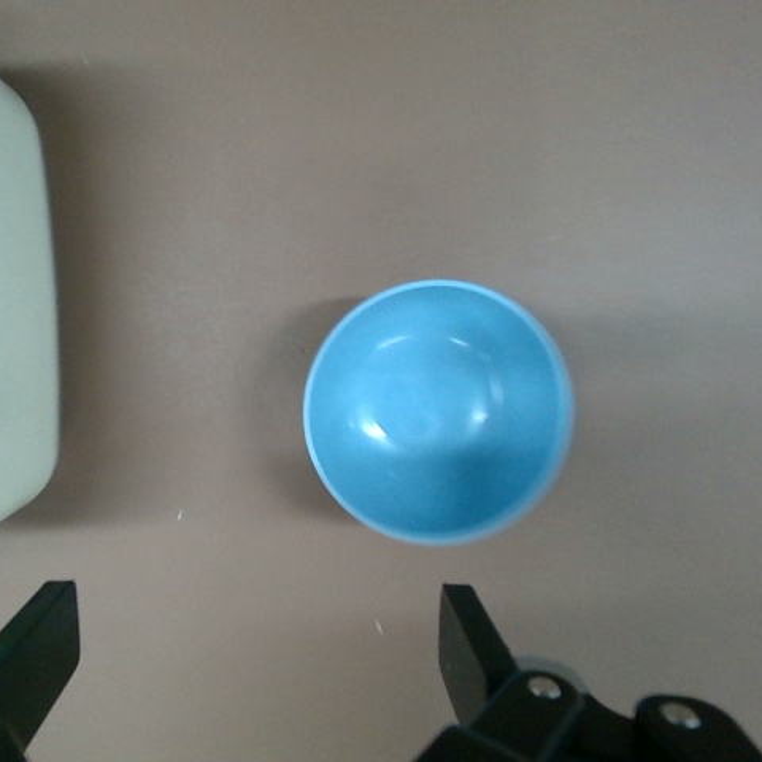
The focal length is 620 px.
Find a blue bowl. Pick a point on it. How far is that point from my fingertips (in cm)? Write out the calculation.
Where the fingertips would meet: at (258, 620), depth ≈ 16.4 cm
Blue bowl: at (438, 405), depth ≈ 35.2 cm
Forward = object depth - fingertip depth = 35.2 - 16.4 = 18.8 cm
Right of the fingertips ≈ 9.1 cm
Down from the fingertips ≈ -5.2 cm
Total distance = √(forward² + right² + down²) = √(18.8² + 9.1² + (-5.2)²) = 21.5 cm
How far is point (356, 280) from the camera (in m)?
0.36
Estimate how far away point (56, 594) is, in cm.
14.1
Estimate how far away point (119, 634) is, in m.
0.38
